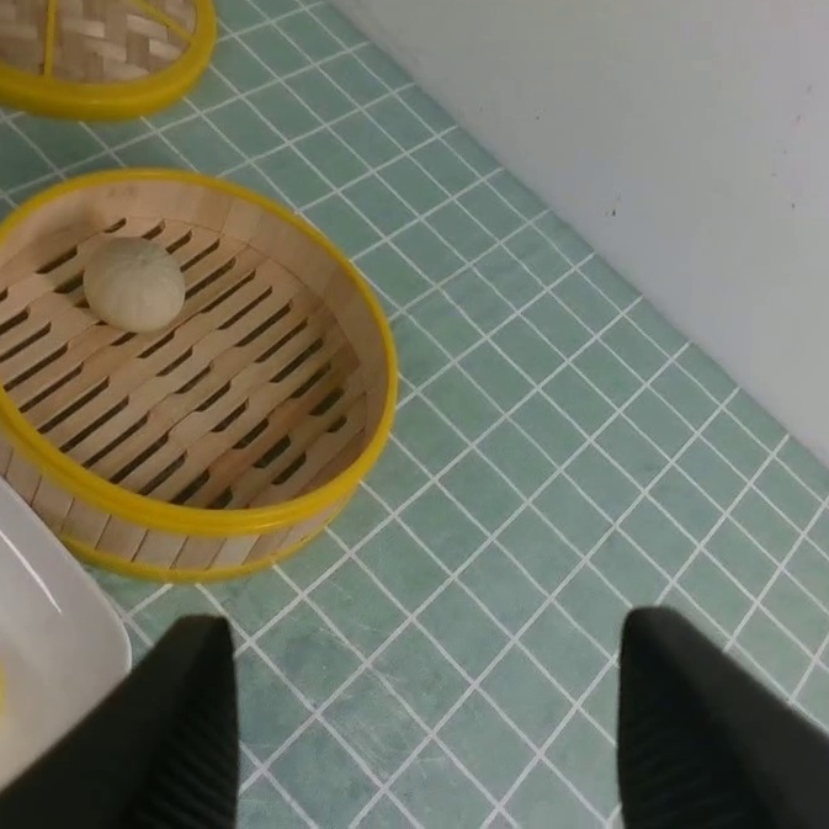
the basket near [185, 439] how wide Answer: approximately 226 millimetres
